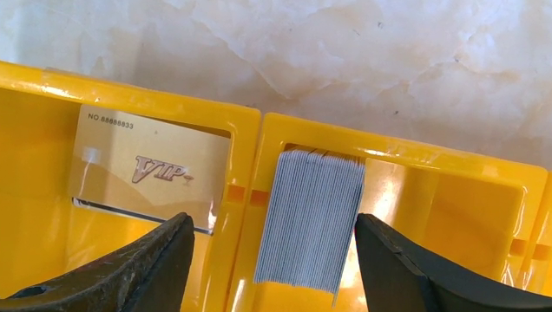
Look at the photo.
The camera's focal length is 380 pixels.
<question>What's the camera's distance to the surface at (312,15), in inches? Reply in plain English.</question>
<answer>From the viewpoint of this photo, the surface at (312,15) is 8.5 in away.</answer>
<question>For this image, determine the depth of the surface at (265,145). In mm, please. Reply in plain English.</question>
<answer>From where the picture was taken, the surface at (265,145) is about 149 mm away.</answer>
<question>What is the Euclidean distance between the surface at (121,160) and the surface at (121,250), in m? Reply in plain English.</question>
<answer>The surface at (121,160) and the surface at (121,250) are 0.116 m apart.</answer>
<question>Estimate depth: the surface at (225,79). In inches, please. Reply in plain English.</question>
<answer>The range from the camera to the surface at (225,79) is 8.8 in.</answer>
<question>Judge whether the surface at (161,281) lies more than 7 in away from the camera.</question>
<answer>No</answer>
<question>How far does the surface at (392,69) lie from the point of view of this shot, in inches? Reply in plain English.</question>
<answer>The surface at (392,69) appears at a camera distance of 8.7 in.</answer>
